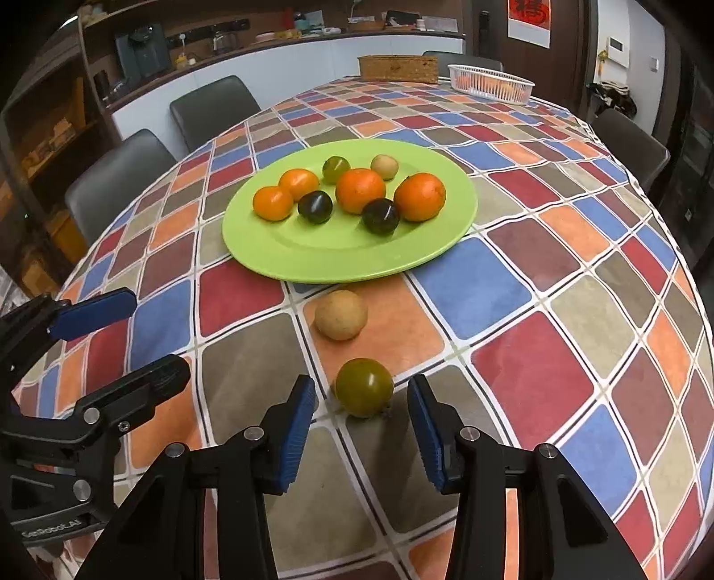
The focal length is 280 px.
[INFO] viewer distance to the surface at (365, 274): 15.6 cm
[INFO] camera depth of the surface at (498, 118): 39.5 cm
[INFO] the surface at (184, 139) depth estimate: 70.4 cm
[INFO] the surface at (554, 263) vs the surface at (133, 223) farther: the surface at (133, 223)
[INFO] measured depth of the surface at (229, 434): 12.8 cm
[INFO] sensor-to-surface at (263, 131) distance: 41.9 cm
